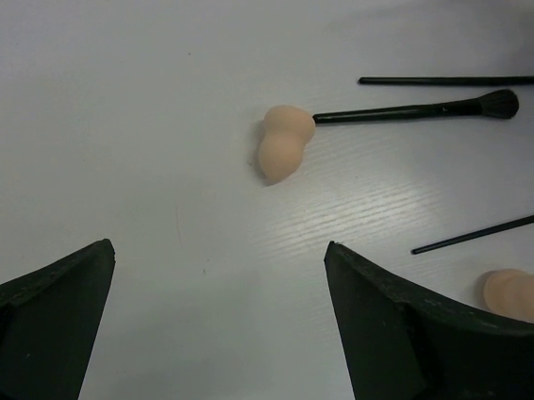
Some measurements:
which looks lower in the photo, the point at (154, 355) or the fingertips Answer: the point at (154, 355)
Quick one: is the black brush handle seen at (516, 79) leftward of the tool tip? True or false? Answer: false
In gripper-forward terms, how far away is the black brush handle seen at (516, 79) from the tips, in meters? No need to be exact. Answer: approximately 0.20 meters
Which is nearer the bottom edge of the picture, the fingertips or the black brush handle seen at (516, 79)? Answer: the fingertips
